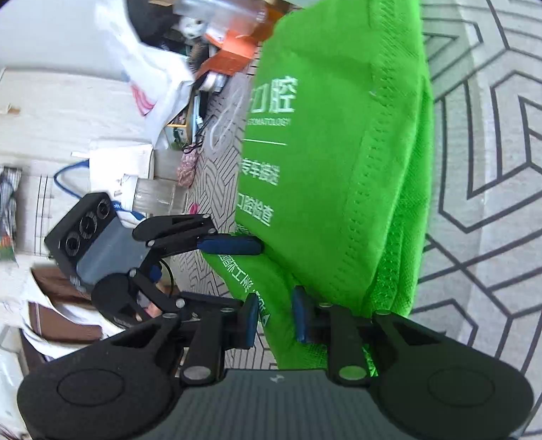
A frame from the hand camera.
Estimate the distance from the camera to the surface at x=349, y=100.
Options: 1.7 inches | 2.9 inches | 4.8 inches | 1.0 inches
4.8 inches
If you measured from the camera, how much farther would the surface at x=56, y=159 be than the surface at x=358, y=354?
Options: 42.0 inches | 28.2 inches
28.2 inches
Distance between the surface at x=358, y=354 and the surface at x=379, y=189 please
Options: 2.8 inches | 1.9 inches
2.8 inches
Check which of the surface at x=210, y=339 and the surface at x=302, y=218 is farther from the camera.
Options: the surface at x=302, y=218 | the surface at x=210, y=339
the surface at x=302, y=218
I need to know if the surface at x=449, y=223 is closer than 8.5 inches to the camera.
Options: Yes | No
Yes
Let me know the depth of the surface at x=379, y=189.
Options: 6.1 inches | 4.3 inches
4.3 inches
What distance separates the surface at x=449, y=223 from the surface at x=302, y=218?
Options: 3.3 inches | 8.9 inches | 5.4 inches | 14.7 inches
3.3 inches
